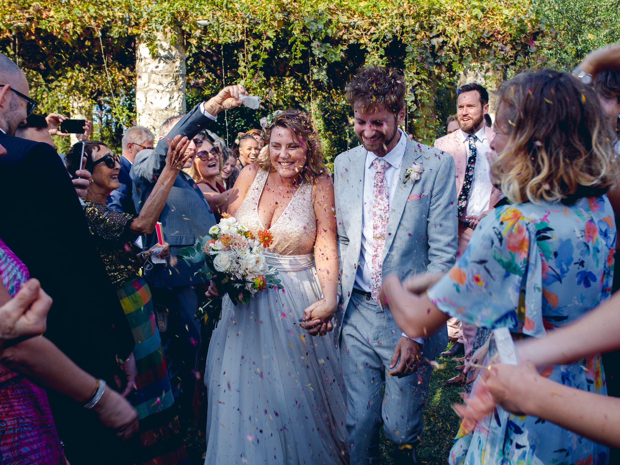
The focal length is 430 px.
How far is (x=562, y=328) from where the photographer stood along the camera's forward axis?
1.21 metres

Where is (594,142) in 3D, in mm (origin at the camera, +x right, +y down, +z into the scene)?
(846, -267, 1273)

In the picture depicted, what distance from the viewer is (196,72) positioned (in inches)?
296

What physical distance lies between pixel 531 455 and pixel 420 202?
1.49 meters

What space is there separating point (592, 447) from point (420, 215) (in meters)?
1.42

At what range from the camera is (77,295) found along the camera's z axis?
6.08ft

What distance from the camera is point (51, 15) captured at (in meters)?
6.63

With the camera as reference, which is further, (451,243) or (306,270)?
(306,270)

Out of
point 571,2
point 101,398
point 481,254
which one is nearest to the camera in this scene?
point 481,254

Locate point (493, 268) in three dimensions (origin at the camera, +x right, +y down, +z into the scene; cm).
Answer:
(54, 11, 126)

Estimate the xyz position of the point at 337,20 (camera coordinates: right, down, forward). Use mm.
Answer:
(449, -3470, 7056)

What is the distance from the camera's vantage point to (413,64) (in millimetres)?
7204

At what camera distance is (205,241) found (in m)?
2.83

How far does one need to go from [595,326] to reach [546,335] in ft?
0.45

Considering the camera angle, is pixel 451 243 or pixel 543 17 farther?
pixel 543 17

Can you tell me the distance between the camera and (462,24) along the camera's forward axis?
23.0 ft

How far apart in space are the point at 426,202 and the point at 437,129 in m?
5.80

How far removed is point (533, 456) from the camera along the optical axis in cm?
128

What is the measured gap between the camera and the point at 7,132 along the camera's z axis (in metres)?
2.01

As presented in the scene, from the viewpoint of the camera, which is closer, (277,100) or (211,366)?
(211,366)

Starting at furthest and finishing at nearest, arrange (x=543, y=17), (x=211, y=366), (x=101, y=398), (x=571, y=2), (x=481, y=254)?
(x=571, y=2) > (x=543, y=17) > (x=211, y=366) > (x=101, y=398) > (x=481, y=254)

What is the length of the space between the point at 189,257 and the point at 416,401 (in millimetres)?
1635

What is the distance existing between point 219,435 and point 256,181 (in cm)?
168
